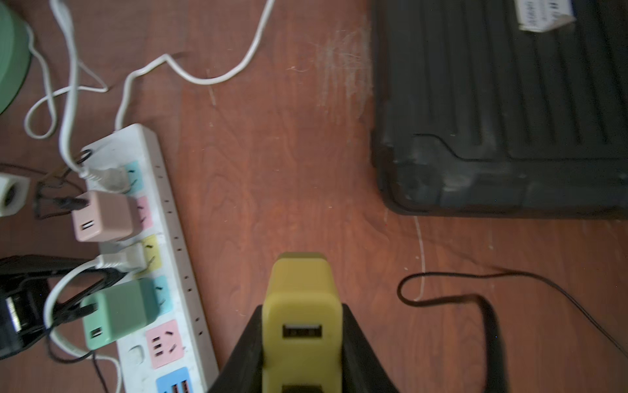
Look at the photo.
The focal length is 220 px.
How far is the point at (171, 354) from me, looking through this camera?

I'd estimate 21.2 centimeters.

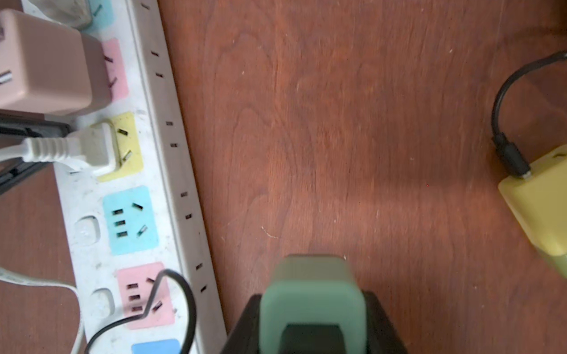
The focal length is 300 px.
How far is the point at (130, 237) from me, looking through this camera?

I'd estimate 19.1 centimeters.

